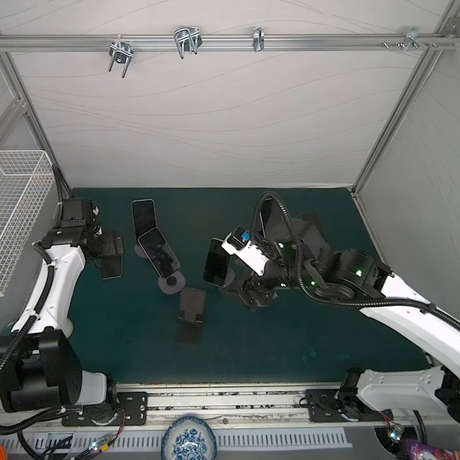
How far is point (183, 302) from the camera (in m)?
0.830
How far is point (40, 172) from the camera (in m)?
0.746
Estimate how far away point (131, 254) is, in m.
1.043
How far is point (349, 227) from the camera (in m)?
1.122
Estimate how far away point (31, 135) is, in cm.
103.1
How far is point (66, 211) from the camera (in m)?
0.652
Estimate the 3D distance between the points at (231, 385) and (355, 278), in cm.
51.7
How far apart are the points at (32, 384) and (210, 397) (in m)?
0.493
